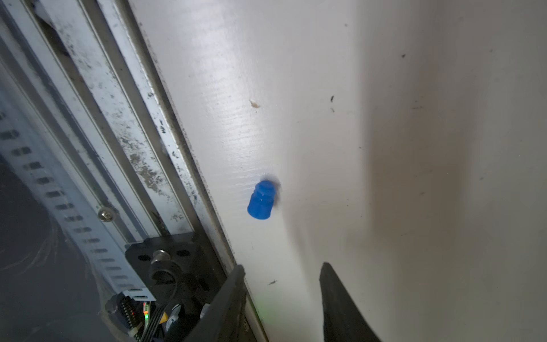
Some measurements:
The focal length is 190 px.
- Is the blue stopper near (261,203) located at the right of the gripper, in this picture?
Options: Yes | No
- No
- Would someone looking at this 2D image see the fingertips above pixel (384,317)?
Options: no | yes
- yes
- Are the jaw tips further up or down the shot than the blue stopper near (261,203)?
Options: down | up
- down
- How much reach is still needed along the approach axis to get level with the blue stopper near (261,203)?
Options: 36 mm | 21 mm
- 36 mm
